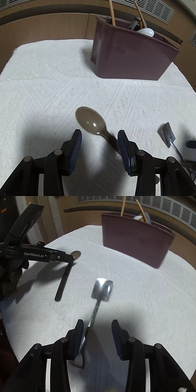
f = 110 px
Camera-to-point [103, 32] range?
The depth of point [103, 32] is 14.3 cm.

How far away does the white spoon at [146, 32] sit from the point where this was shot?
The white spoon at [146, 32] sits 16.1 cm from the camera.

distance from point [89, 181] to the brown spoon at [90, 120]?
A straight line from point [89, 181] to the brown spoon at [90, 120] would be 8.2 cm long.

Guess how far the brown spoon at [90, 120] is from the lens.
In this image, the depth of the brown spoon at [90, 120] is roughly 14.2 cm.

